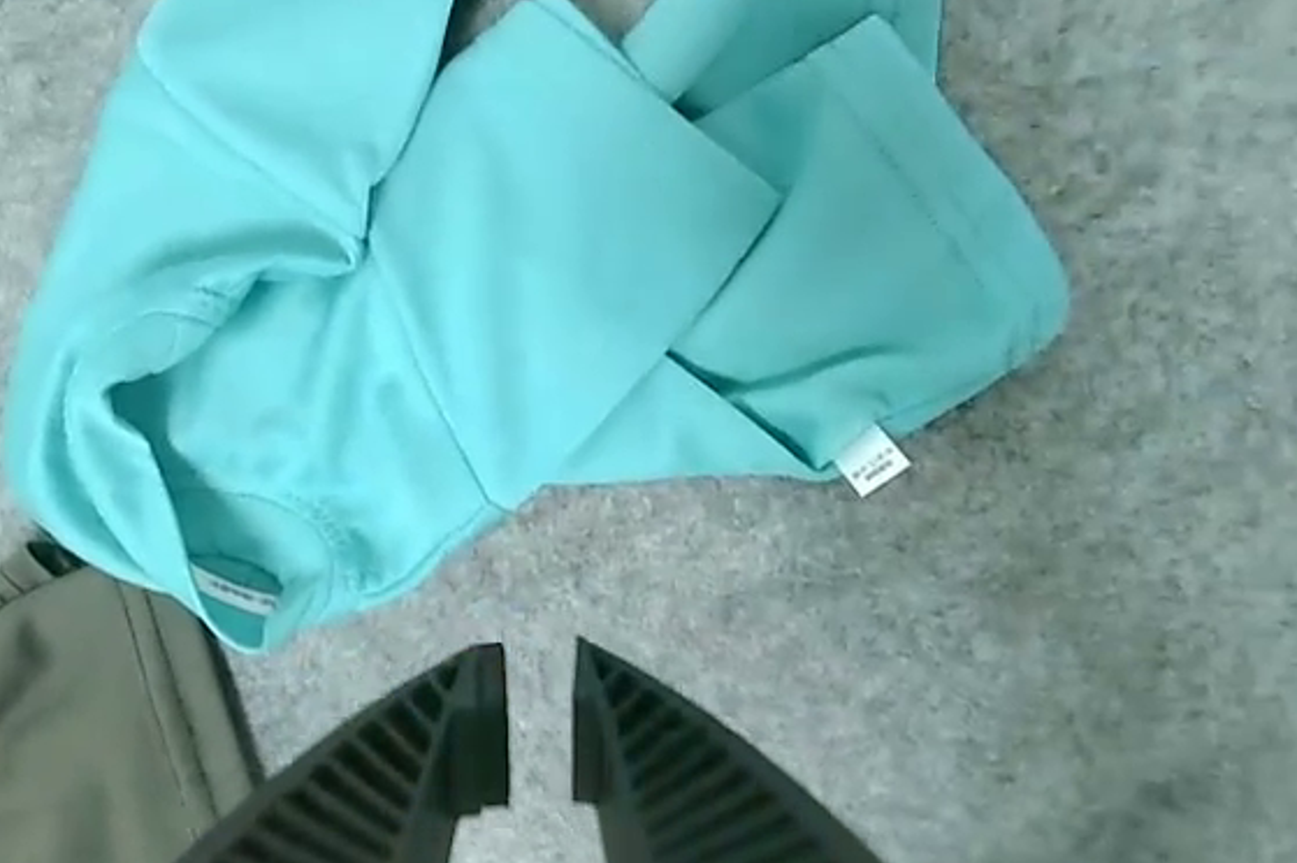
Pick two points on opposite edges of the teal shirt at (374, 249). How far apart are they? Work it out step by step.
Actual size ~ 24.0 cm
Edges: (16, 357), (936, 82)
Apparent size = sqrt((936 - 16)**2 + (357 - 82)**2) = 960 px
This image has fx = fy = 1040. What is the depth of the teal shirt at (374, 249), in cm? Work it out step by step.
Depth = focal length * actual size / apparent size = 1040 * 24.0 / 960 = 26.0 cm
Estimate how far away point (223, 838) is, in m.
0.096
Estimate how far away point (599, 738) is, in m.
0.116
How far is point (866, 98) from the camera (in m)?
0.241
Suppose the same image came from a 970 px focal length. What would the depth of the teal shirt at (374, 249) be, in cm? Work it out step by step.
Depth = focal length * actual size / apparent size = 970 * 24.0 / 960 = 24.2 cm
